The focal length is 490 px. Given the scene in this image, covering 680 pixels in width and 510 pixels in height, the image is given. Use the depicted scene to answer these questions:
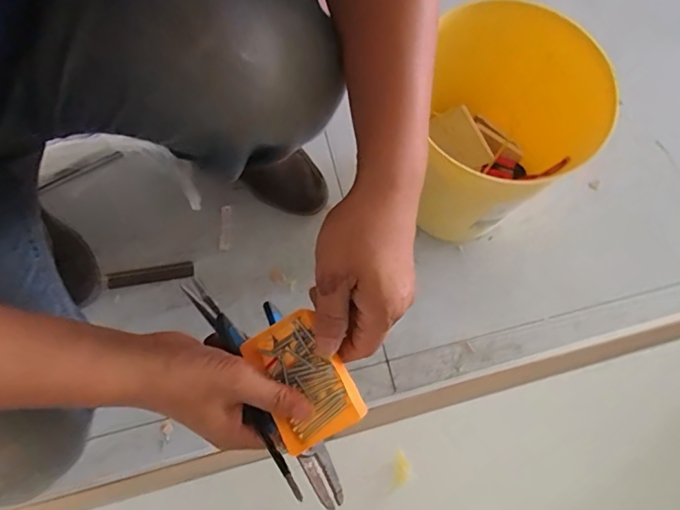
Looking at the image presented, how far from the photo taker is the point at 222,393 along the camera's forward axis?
0.349 metres

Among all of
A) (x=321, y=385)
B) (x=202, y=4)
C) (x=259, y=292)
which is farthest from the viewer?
(x=259, y=292)

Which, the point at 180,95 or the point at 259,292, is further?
the point at 259,292

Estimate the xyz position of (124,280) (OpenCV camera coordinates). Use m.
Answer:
(-0.319, 0.038, 0.732)

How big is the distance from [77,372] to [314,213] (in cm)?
46.7

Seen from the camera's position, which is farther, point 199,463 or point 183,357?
point 199,463

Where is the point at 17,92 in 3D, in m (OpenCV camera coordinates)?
(-0.256, -0.129, 0.395)

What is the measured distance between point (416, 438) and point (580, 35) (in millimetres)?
470

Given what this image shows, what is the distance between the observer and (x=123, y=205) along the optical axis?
2.482ft

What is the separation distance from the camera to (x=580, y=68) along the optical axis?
1.742 ft

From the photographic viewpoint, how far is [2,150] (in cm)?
47.1

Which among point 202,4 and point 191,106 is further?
point 191,106

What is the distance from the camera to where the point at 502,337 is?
0.728 m

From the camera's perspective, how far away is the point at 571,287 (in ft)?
2.457

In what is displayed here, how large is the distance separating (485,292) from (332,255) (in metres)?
0.478

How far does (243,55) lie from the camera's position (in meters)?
0.307

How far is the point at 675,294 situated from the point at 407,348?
43.7cm

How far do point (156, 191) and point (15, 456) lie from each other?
46.0 cm

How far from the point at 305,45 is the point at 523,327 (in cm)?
56.2

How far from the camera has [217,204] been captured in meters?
0.767

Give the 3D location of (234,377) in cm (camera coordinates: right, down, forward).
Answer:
(-7.6, 8.9, 35.5)

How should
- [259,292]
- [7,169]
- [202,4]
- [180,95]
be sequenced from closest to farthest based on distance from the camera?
[202,4] → [180,95] → [7,169] → [259,292]

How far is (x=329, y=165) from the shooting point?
0.792m
